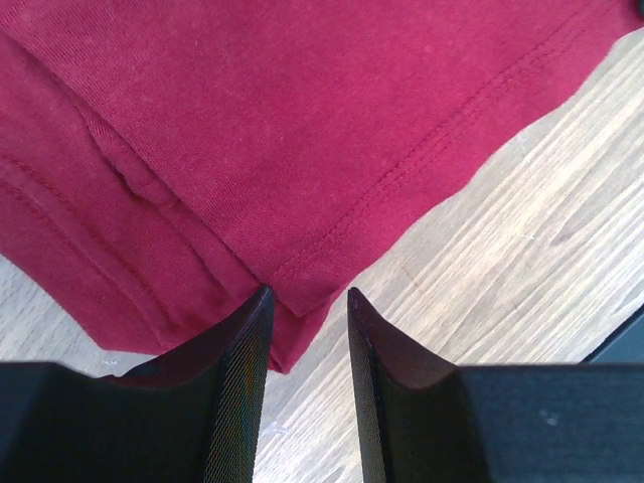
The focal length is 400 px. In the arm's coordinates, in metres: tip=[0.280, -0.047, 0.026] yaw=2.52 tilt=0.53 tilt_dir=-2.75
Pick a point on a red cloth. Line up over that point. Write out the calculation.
Red cloth: at (202, 151)
Spot straight below the gripper: (306, 293)
Error right in the picture ≈ -0.031 m
Error up in the picture ≈ 0.055 m
Picture right, in the arm's axes = (cos(yaw), sin(yaw)) = (cos(2.52), sin(2.52)) = (-0.813, 0.582)
Picture up, in the arm's axes = (-sin(yaw), cos(yaw)) = (-0.582, -0.813)
Move = error right × picture right + error up × picture up = -0.031 × (-0.813, 0.582) + 0.055 × (-0.582, -0.813) = (-0.007, -0.063) m
Goal = tip + move = (0.280, -0.047) + (-0.007, -0.063) = (0.273, -0.110) m
Length of the move = √((-0.007)² + (-0.063)²) = 0.063 m
Lined up to begin with (within 0.02 m)? 0.063 ≥ 0.02, so no
